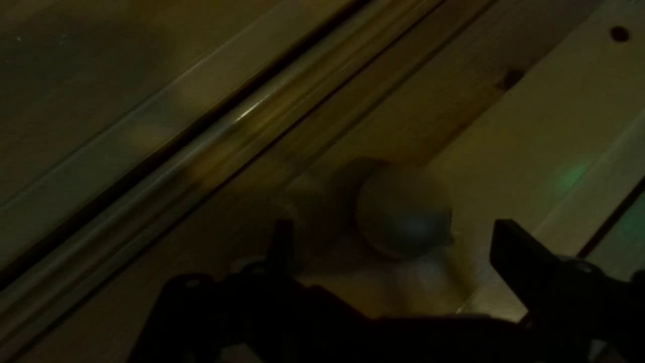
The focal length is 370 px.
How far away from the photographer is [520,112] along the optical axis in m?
0.198

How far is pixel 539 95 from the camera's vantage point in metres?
0.201

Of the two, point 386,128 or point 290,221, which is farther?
point 386,128

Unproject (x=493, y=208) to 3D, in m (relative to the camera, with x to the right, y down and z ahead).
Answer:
(0.083, 0.012, 0.183)

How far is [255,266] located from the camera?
115mm

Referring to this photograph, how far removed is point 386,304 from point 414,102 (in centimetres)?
10.4

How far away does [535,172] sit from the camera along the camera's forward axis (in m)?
0.189

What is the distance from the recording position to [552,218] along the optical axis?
0.183 m

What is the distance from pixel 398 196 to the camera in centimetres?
16.4

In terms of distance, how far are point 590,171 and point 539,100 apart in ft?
0.148

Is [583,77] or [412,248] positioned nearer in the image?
[412,248]

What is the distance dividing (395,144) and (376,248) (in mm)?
55

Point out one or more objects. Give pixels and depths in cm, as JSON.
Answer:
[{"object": "round knob", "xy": [405, 209], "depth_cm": 16.2}]

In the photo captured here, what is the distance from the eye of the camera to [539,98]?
201 mm

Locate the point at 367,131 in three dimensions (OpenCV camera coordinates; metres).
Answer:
(0.022, -0.027, 0.191)

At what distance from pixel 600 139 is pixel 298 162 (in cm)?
16.0

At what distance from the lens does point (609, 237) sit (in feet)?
0.610
